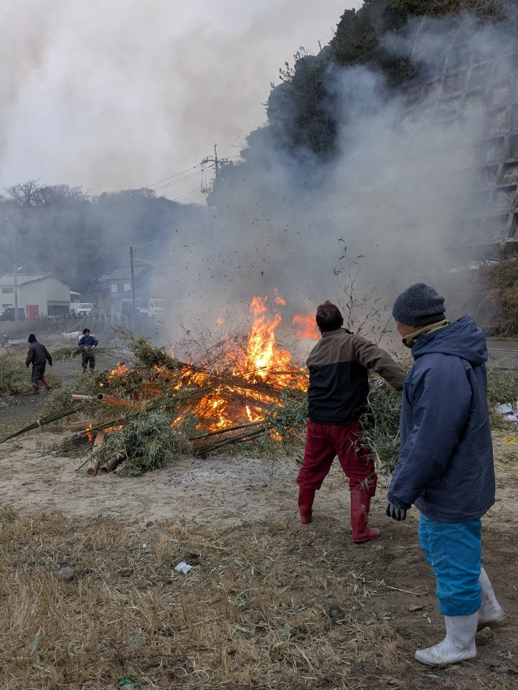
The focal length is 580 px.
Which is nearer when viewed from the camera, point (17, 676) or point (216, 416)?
point (17, 676)

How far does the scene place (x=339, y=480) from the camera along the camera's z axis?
600 cm

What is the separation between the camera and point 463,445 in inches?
102

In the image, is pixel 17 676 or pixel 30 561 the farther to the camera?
pixel 30 561

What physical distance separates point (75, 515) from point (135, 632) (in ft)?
7.73

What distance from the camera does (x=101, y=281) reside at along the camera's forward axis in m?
51.3

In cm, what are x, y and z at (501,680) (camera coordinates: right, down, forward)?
(106, 147, 254)

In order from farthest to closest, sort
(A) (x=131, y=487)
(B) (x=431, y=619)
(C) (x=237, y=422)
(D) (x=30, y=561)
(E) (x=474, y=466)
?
(C) (x=237, y=422) > (A) (x=131, y=487) > (D) (x=30, y=561) > (B) (x=431, y=619) > (E) (x=474, y=466)

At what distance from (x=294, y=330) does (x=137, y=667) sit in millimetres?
10594

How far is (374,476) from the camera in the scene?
4.27 m

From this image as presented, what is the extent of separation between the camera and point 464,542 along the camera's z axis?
8.63ft

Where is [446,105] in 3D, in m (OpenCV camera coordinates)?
(5.93, -7.59, 18.31)

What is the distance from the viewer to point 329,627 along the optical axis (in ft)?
10.1

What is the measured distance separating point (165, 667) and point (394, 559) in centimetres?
184

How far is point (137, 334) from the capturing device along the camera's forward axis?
27859 mm

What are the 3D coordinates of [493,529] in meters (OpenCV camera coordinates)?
(1.79, 1.41, 4.42)

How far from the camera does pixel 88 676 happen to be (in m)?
2.71

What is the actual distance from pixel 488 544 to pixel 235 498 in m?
2.36

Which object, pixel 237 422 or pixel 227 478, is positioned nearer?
pixel 227 478

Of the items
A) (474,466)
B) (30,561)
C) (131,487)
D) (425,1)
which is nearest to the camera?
(474,466)

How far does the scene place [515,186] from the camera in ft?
58.6

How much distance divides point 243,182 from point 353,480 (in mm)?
15685

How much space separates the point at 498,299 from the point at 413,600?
14.8 metres
